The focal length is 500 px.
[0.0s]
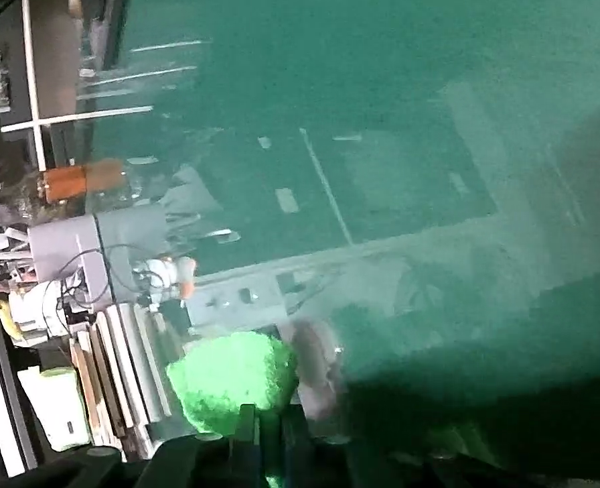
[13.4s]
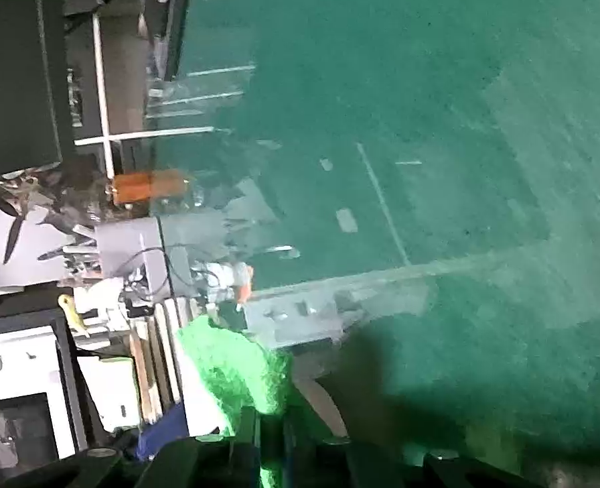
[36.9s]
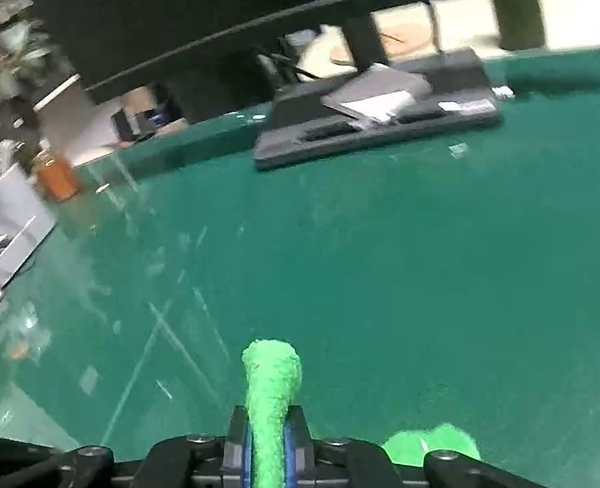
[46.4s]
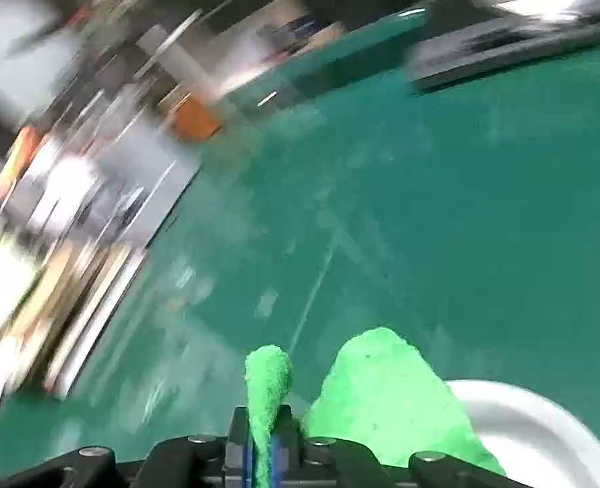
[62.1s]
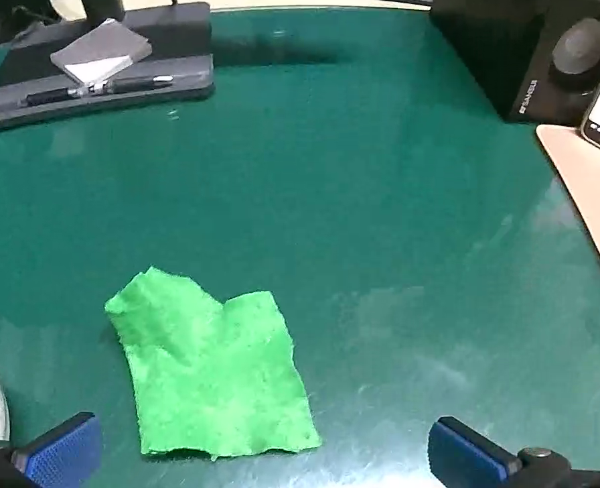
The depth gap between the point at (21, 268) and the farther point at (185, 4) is 173 mm.
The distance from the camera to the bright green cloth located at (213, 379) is 260 mm.
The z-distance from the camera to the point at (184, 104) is 406 mm.
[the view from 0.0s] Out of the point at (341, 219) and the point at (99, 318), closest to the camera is the point at (341, 219).
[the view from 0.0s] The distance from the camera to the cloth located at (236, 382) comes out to 140 mm.
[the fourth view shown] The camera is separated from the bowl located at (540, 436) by 149 mm.
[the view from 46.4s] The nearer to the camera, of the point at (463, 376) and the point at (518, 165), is the point at (463, 376).
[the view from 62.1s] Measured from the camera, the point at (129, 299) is 263 mm away.
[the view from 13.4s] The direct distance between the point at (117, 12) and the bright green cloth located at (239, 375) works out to 2106 mm.
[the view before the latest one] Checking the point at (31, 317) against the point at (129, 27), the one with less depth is the point at (31, 317).
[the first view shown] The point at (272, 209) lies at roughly 183 mm from the camera.
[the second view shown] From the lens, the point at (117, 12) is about 1838 mm away.
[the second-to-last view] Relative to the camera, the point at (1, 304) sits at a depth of 406 mm.
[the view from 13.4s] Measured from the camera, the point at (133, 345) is 595 mm away.
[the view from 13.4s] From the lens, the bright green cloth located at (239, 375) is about 147 mm away.
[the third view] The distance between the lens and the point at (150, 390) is 272 mm.
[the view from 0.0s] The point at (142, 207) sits 355 mm from the camera.
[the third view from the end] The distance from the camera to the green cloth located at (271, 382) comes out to 135 mm.
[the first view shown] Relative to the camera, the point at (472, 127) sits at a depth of 99 mm.
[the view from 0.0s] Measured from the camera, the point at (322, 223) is 155 mm away.
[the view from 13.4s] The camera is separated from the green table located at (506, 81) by 102 mm.
